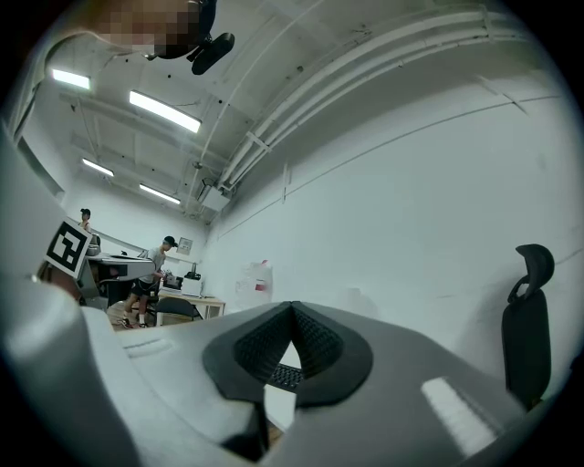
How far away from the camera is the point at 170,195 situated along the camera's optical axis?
3.071 metres

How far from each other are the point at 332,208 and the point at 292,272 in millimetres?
641

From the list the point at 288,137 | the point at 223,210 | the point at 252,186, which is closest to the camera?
the point at 288,137

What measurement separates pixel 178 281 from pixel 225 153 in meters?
2.876

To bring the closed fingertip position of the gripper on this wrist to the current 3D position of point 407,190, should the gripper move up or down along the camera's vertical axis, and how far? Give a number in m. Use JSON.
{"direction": "up", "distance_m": 0.307}

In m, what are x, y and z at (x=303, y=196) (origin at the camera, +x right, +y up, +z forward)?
(0.110, 0.358, 1.413)

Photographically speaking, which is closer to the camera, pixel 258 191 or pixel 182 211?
pixel 258 191

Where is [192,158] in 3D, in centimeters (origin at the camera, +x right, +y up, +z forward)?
(-226.8, 165.2, 252.7)

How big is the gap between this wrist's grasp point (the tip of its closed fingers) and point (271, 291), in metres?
1.317

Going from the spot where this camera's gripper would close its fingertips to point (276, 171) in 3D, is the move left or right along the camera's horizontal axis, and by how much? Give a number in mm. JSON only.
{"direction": "left", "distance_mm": 252}

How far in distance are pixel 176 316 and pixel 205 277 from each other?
4.190 ft

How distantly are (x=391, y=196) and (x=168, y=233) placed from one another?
19.315 ft

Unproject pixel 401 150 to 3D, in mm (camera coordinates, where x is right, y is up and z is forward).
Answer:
(798, 597, 779)

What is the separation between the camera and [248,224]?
2213mm

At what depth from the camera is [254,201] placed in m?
2.394

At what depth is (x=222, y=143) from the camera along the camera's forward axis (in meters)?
2.518

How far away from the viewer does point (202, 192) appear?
9.534ft

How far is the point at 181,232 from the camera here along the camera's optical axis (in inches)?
166.36

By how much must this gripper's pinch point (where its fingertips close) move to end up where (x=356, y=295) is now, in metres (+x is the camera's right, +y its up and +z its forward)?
(0.333, -0.282, 0.530)

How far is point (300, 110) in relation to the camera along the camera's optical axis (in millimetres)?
1212

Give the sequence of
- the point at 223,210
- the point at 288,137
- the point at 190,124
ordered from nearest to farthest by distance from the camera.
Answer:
the point at 190,124, the point at 288,137, the point at 223,210

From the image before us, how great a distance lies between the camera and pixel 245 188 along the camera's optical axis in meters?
3.057

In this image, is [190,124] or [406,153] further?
[190,124]

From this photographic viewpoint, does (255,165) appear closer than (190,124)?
No

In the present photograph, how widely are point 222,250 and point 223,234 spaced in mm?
480

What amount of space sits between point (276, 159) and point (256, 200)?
0.845 m

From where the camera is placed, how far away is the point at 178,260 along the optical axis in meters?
3.997
